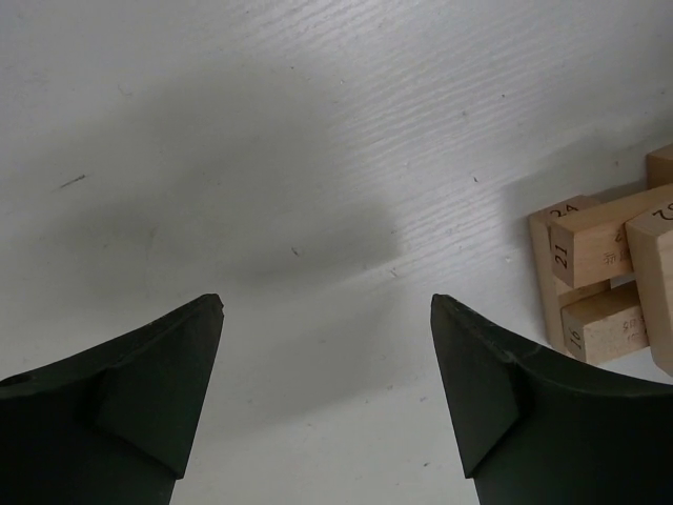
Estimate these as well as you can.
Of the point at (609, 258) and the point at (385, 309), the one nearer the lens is the point at (609, 258).
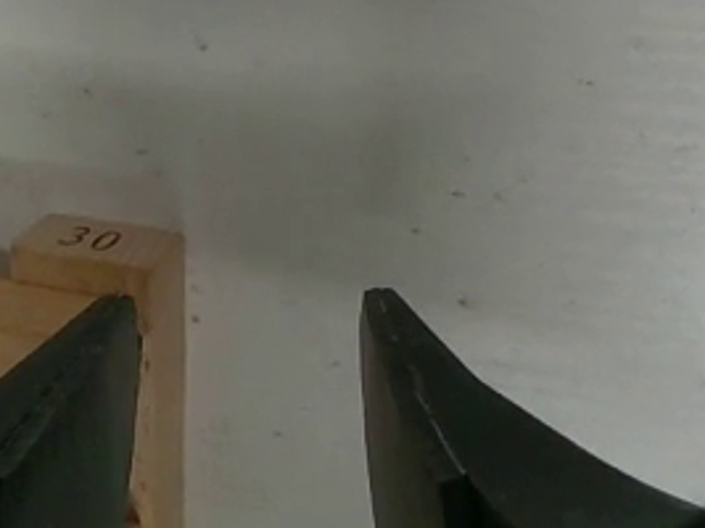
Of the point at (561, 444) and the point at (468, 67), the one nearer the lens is the point at (561, 444).
